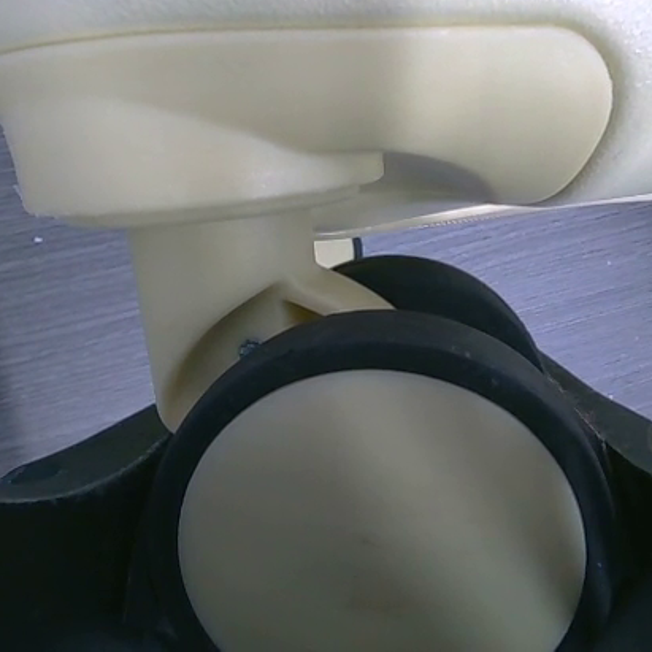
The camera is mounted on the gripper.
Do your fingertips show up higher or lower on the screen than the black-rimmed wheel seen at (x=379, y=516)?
higher
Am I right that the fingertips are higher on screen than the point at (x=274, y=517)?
yes
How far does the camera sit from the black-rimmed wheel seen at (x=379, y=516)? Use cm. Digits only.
7.4
